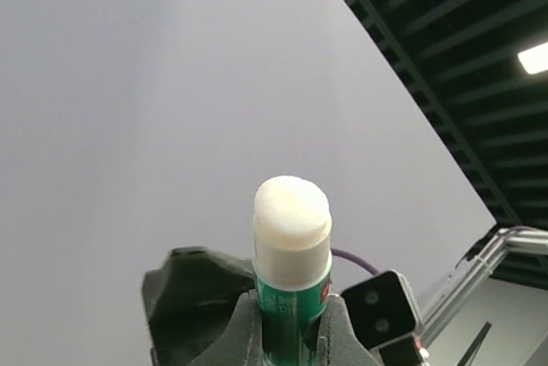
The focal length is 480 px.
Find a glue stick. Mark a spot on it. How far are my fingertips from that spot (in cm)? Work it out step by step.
Where the fingertips would meet: at (297, 306), depth ≈ 14.9 cm
Glue stick: at (292, 221), depth ≈ 10.4 cm
Ahead = object depth - fingertip depth = 10.4 - 14.9 = -4.5 cm
Right of the fingertips ≈ 0.1 cm
Down from the fingertips ≈ -2.4 cm
Straight-line distance = √(ahead² + right² + down²) = √((-4.5)² + 0.1² + (-2.4)²) = 5.1 cm
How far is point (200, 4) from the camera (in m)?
0.73
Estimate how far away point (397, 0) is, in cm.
242.8
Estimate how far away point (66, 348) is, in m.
0.72
